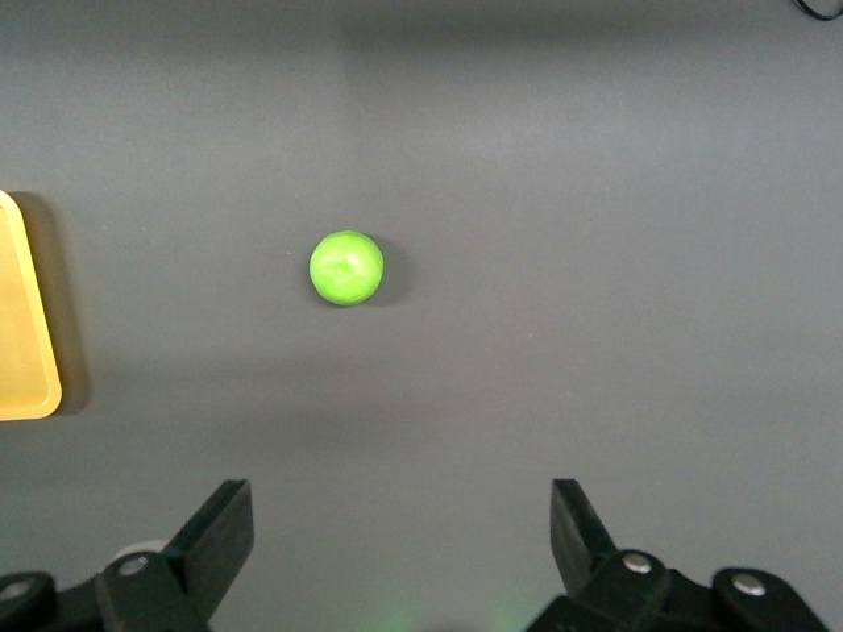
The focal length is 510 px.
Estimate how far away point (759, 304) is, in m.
0.580
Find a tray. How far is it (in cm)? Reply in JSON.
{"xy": [20, 329], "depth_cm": 58.9}
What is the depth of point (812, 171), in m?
0.548
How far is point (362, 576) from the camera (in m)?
0.659
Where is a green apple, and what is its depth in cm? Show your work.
Pixel: (348, 266)
Edge pixels: (308, 268), (383, 268)
Span in pixels = 383 - 308 = 75 px
True span ≈ 7.5 cm
Depth = focal length × true span / span in pixels = 510 × 7.5 / 75 = 51.0 cm
